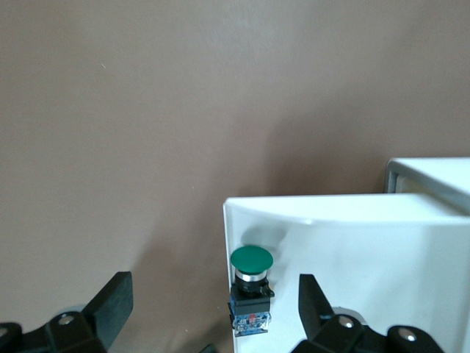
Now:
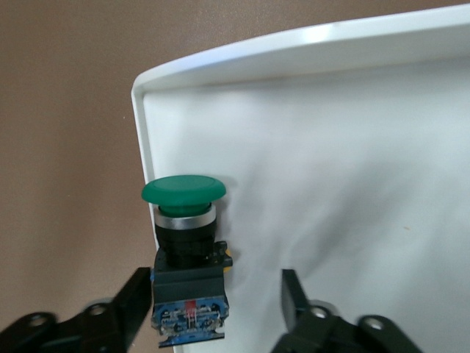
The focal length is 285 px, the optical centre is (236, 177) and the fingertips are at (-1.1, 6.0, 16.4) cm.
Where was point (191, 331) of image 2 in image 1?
[251, 328]
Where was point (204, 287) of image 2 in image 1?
[260, 308]
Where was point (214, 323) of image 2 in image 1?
[263, 325]
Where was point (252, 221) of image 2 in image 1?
[284, 269]
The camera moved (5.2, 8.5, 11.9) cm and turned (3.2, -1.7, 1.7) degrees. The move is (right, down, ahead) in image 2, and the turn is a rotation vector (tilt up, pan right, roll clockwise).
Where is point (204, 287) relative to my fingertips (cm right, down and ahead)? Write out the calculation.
Same point in image 1: (260, 308)
Lens distortion: small
Without the rotation = (260, 308) rotated by (-3.2, 1.7, -1.7) degrees = (274, 327)
Parallax in x = 274 - 204 = 70 px
Pixels from centre = 274 - 236 = 38 px
Depth = (focal length * move right - pixels from centre * move ahead) / parallax = (285 * 5.2 - 38 * 11.9) / 70 = (1482 - 452.2) / 70 = 1029.8 / 70 = 14.7 cm
Right of the camera = (x - centre x) * depth / focal length = (204 - 236) * 14.7 / 285 = -1.7 cm
Down from the camera = (y - centre y) * depth / focal length = (287 - 177) * 14.7 / 285 = 5.7 cm
Offset = (right, down, depth) - fingertips = (-1.7, 5.7, 14.7) - (-1.1, 6.0, 16.4) = (-0.6, -0.3, -1.7) cm
Between the fingers? yes
